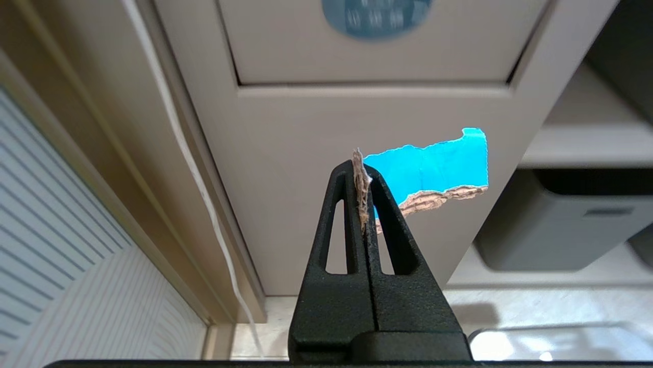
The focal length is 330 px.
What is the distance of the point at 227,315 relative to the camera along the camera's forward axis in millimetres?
732

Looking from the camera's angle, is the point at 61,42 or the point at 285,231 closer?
the point at 61,42

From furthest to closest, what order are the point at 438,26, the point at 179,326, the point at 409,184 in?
the point at 179,326, the point at 438,26, the point at 409,184

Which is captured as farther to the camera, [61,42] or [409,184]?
[61,42]

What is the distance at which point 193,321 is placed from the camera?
614mm

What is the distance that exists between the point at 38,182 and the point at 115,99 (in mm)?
96

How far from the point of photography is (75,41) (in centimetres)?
25.9

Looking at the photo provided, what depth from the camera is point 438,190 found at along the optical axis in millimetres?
134

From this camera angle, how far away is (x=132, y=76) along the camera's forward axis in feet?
0.947

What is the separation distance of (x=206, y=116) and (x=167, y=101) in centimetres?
9.2

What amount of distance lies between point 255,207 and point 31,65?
316mm

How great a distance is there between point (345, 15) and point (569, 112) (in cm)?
40.6

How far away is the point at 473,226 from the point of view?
21.33 inches

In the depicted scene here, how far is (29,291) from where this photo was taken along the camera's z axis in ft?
0.940

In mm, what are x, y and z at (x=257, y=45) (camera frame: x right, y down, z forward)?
(-66, -140, 325)

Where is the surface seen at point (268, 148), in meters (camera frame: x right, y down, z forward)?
(-0.071, -0.050, 0.418)

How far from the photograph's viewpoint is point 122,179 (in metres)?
0.363

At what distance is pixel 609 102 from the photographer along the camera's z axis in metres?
0.513

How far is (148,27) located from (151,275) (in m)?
0.334

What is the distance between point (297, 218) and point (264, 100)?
230 millimetres

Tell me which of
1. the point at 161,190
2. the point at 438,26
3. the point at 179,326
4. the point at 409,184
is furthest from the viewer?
the point at 179,326

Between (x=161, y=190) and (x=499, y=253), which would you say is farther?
(x=499, y=253)

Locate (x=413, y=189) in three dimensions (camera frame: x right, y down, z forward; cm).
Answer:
(3.5, 0.0, 13.3)
